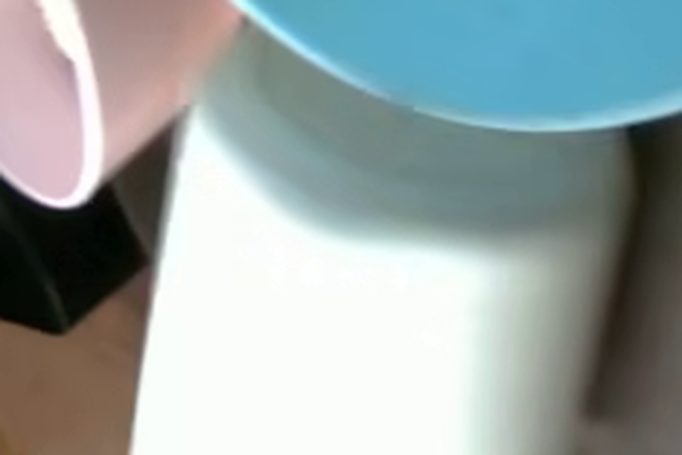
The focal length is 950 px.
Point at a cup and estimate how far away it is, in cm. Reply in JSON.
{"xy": [359, 389], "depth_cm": 13.0}
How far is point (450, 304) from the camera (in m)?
0.12
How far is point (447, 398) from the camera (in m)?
0.13
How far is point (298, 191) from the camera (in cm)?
12.0
